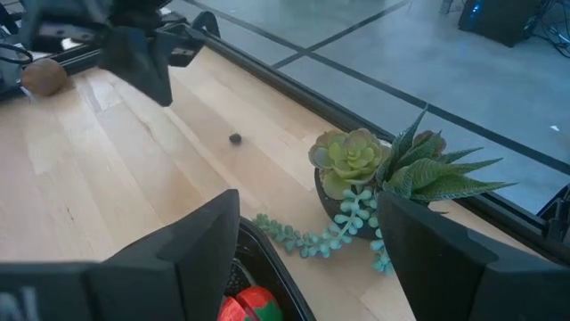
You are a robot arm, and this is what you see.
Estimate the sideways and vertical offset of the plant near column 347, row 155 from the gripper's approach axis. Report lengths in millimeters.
43 right, then 28 down
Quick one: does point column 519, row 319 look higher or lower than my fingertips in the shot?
lower
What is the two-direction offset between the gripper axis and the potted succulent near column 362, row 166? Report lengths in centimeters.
5.3 right, then 3.3 down
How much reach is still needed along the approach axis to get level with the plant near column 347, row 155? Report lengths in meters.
0.136
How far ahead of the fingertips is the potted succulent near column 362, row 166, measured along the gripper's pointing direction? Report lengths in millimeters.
125
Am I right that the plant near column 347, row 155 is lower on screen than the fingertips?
no
